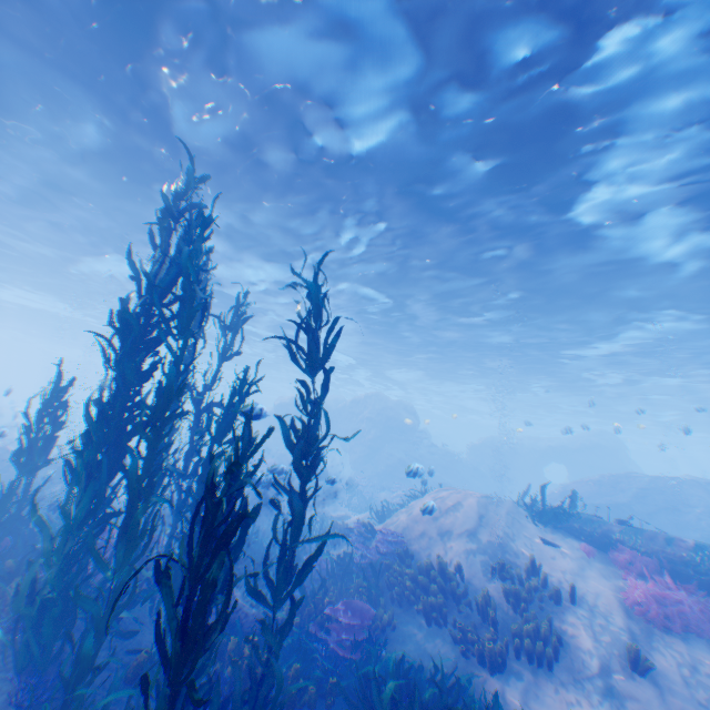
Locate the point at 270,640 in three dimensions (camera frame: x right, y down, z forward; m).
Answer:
(-1.12, 3.78, 4.70)

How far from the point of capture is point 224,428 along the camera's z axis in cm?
636

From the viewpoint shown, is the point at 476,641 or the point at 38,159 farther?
the point at 38,159

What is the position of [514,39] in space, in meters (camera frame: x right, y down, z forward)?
(3.21, -6.36, 7.15)

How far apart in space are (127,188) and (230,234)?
4052 mm

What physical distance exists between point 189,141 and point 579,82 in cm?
1063

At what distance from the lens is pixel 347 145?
10.3 m

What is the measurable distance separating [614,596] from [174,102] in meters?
17.3

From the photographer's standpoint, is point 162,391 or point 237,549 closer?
point 237,549

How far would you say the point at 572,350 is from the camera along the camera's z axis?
22.9 meters

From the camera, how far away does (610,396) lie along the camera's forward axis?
32.4 m

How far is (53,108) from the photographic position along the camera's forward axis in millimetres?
10648

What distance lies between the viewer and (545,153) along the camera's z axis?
9.52 m

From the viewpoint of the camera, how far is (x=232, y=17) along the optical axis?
24.8 ft

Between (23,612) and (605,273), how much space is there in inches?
732

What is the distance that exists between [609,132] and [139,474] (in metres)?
12.2

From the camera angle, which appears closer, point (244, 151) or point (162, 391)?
point (162, 391)

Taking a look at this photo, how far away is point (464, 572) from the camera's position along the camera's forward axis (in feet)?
30.9

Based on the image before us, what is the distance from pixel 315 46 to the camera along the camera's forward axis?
25.8ft

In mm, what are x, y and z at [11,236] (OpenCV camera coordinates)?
(-19087, -6568, 19734)

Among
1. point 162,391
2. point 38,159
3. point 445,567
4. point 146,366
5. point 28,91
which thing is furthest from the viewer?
point 146,366

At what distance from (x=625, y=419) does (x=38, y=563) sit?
169ft

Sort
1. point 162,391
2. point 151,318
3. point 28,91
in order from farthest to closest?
point 28,91 > point 151,318 > point 162,391
